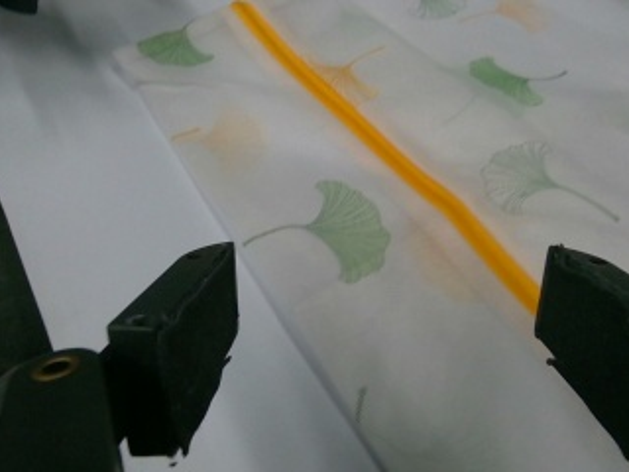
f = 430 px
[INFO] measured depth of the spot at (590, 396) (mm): 77
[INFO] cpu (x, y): cpu not visible
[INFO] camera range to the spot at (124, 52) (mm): 269
